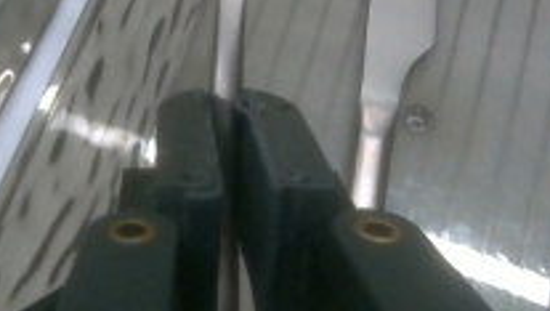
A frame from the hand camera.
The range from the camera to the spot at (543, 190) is 17.9 centimetres.
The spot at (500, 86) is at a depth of 18.6 centimetres.
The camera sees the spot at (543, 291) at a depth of 17.3 centimetres.
